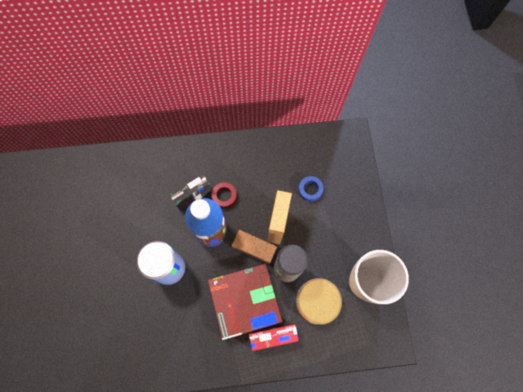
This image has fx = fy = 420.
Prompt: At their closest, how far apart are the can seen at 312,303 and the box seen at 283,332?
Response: 22 mm

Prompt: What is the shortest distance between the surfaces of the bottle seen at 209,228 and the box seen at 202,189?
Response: 37 mm

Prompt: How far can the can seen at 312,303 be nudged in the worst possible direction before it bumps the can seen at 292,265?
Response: 18 mm

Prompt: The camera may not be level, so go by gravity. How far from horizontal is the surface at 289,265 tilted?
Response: 0°

